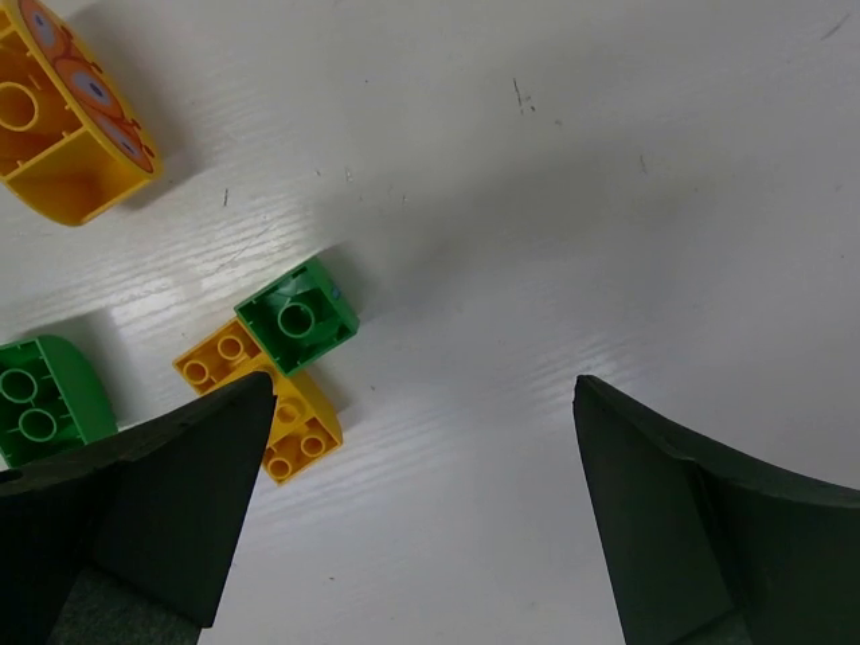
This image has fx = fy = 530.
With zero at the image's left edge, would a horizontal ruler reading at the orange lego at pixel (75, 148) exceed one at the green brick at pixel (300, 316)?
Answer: No.
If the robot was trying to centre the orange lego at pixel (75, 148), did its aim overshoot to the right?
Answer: Yes.
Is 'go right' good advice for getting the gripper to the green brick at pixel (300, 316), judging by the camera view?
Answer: No.
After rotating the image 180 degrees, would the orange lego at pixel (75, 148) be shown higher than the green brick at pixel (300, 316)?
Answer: No.
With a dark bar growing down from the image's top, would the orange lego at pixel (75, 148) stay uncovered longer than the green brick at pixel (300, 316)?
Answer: No.
